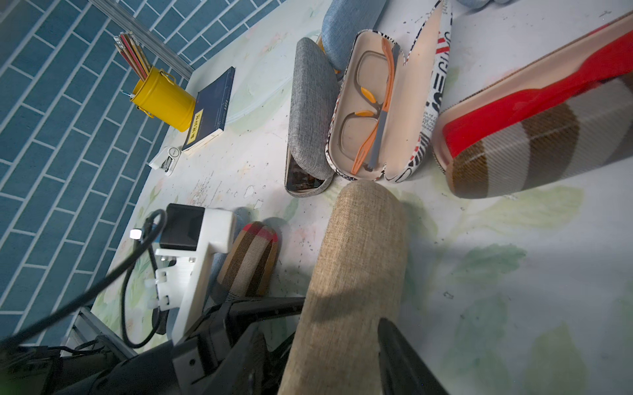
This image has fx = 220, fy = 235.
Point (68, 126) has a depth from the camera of 56.7 centimeters.
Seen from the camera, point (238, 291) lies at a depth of 22.1 centimeters.
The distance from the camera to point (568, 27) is 17.3 centimeters.
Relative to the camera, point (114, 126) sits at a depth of 64.2 centimeters.
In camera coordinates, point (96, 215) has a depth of 60.0 centimeters.
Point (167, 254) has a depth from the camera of 16.0 centimeters.
